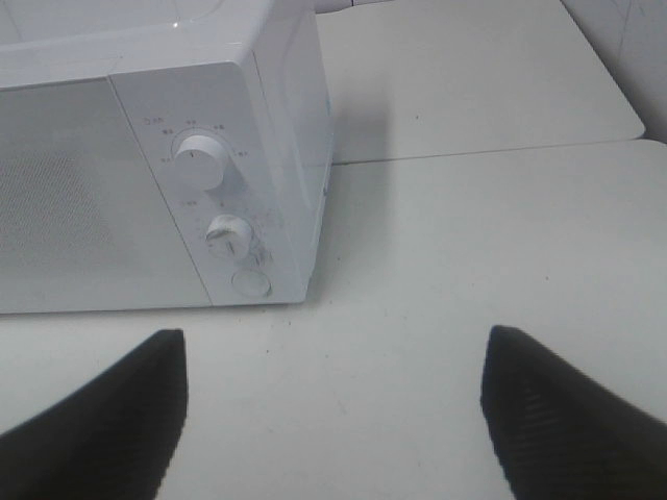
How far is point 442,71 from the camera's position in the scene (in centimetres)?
82.8

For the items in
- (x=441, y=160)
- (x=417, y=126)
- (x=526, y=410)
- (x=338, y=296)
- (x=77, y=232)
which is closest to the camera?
(x=526, y=410)

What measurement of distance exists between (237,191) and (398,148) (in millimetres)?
334

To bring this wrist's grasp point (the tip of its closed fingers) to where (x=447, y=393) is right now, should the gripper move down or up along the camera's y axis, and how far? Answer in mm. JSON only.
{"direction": "down", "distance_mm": 98}

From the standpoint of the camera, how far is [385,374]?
436mm

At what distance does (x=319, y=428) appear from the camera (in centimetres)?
40.9

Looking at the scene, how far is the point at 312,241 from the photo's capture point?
1.707 feet

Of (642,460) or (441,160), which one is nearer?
(642,460)

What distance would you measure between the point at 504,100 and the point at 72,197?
0.568 metres

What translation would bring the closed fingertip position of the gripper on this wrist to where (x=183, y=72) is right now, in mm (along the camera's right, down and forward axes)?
(-97, -134, 220)

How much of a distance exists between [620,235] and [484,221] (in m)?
0.128

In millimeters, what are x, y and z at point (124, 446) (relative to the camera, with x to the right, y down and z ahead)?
(-35, 36, 88)

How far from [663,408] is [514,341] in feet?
1.160

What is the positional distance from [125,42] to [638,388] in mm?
462

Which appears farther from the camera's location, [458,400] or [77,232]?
[77,232]

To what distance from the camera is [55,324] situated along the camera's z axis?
1.777 feet

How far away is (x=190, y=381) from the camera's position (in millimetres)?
462

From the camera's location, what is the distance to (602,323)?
17.32 inches

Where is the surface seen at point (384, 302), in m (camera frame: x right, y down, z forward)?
(0.048, 0.069, 0.493)

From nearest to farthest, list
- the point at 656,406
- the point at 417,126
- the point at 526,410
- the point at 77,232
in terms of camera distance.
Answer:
1. the point at 526,410
2. the point at 656,406
3. the point at 77,232
4. the point at 417,126

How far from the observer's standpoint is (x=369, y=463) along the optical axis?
38.2 centimetres

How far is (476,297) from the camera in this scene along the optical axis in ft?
1.577

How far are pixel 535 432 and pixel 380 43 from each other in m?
0.933

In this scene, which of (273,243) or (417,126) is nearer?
(273,243)

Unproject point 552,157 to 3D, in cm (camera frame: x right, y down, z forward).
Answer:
(26.0, -8.5, 61.9)

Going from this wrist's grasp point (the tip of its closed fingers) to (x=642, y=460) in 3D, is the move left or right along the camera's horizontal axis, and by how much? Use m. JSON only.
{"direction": "right", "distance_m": 0.040}

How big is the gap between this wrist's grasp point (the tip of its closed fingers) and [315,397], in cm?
32.8
